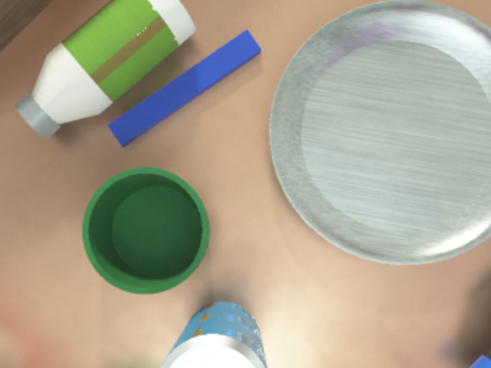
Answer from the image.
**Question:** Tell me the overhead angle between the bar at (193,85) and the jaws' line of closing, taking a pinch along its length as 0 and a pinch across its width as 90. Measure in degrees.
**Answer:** 34°

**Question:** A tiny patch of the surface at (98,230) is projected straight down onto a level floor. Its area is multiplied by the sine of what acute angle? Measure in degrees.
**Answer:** 4°

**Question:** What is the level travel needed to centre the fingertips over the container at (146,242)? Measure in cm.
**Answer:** 8 cm

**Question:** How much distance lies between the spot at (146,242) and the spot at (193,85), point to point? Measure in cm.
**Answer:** 11 cm

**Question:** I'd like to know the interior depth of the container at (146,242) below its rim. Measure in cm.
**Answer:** 5 cm

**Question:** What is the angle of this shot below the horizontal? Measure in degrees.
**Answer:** 84°

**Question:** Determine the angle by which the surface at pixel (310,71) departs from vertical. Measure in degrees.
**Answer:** 66°

